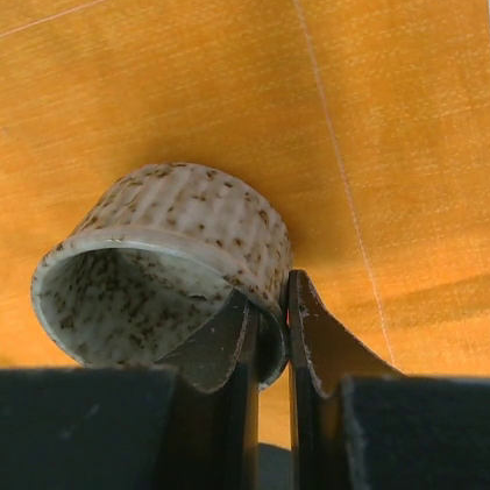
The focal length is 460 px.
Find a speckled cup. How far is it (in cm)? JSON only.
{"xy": [184, 211], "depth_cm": 11.8}
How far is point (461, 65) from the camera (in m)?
0.121
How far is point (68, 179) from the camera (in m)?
0.157
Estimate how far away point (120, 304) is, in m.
0.151
